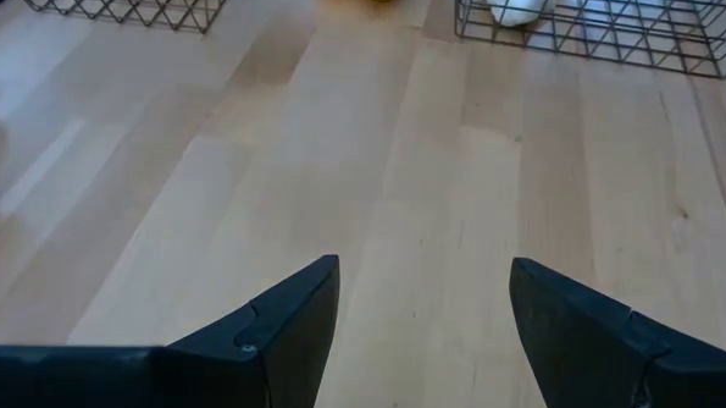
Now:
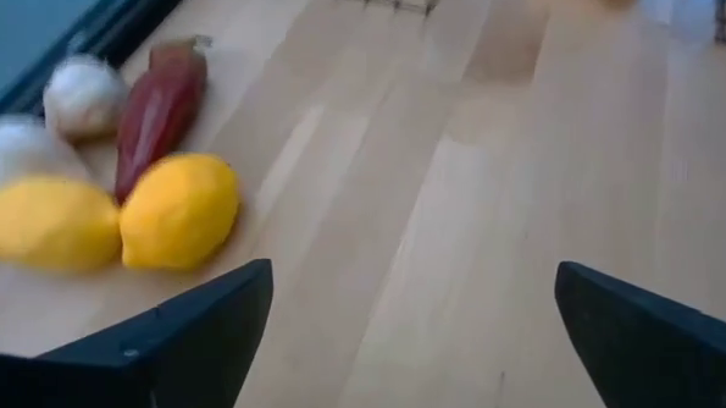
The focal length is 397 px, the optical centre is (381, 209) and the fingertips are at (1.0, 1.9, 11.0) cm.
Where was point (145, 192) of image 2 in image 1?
out of view
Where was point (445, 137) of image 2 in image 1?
[199, 136]
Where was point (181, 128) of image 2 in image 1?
out of view
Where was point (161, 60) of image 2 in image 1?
out of view
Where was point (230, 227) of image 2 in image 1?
out of view
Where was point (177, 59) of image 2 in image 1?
out of view
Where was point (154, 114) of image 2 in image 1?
out of view
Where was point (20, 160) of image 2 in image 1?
out of view
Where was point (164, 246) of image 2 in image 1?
out of view
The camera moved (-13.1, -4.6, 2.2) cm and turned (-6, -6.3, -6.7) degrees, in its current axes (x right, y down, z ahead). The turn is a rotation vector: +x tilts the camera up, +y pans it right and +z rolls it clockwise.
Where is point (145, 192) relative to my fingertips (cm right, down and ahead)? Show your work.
Match in image 1: out of view, so can't triangulate
Depth by eye ≈ 19.4 cm
Right of the camera = (x - centre x) * depth / focal length = (145 - 381) * 19.4 / 397 = -11.5 cm
Down from the camera = (y - centre y) * depth / focal length = (192 - 209) * 19.4 / 397 = -0.8 cm
From the fingertips = (right, down, depth) - fingertips = (-11.5, -0.8, 19.4) - (1.0, 1.9, 11.0) = (-12.5, -2.7, 8.4) cm
Would the fingertips close on that exact spot? no
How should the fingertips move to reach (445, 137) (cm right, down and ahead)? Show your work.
Match in image 1: (199, 136)
Lens distortion: small
Without the rotation = (199, 136) rotated by (6, 6.3, 6.7) degrees = (257, 78)
Shift in x = 257 - 445 = -188 px
Pixels from centre = 257 - 381 = -124 px
Depth = (focal length * move right - pixels from centre * move ahead) / shift = (397 * (-13.1) - (-124) * 2.2) / (-188) = (-5200.7 - (-272.8)) / (-188) = -4927.9 / (-188) = 26.2 cm
Right of the camera = (x - centre x) * depth / focal length = (445 - 381) * 26.2 / 397 = 4.2 cm
Down from the camera = (y - centre y) * depth / focal length = (137 - 209) * 26.2 / 397 = -4.8 cm
From the fingertips = (right, down, depth) - fingertips = (4.2, -4.8, 26.2) - (1.0, 1.9, 11.0) = (3.2, -6.7, 15.2) cm
Would the fingertips close on that exact spot? no
